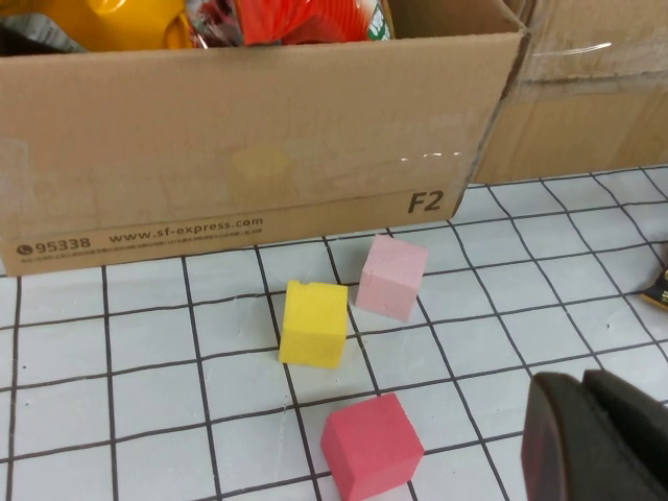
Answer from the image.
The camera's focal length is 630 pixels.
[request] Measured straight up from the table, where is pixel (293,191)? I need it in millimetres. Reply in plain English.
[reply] Its height is 55 mm.
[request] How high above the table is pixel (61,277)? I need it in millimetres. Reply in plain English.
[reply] Its height is 0 mm.
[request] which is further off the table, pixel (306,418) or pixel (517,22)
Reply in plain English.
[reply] Pixel (517,22) is higher.
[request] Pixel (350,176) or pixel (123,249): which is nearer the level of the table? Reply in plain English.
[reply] It's pixel (123,249).
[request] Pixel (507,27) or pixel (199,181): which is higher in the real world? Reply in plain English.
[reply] Pixel (507,27) is higher.
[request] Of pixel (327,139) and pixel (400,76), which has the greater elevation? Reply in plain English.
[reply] Pixel (400,76) is higher.
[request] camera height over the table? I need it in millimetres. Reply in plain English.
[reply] The camera is at 330 mm.
